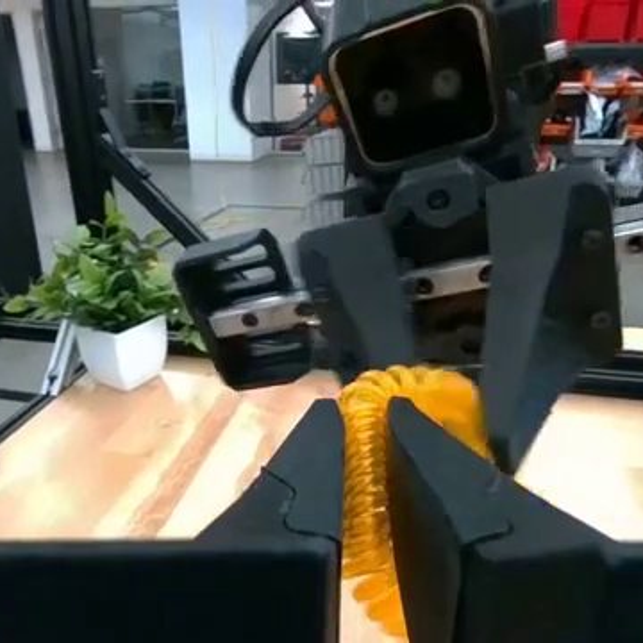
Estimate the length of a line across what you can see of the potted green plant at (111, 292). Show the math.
Actual size: about 13.9 cm
Endpoints: (55, 246), (169, 340)
Size in pixels = sqrt((169 - 55)^2 + (340 - 246)^2) = 148 px
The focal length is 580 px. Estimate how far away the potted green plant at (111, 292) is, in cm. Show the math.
Distance = focal length * actual size / size in pixels = 580 * 13.9 / 148 = 54.5 cm
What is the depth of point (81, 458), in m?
0.479
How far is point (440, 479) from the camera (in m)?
0.072
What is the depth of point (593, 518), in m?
0.404
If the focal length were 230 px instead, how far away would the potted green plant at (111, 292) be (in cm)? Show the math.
Distance = focal length * actual size / size in pixels = 230 * 13.9 / 148 = 21.6 cm
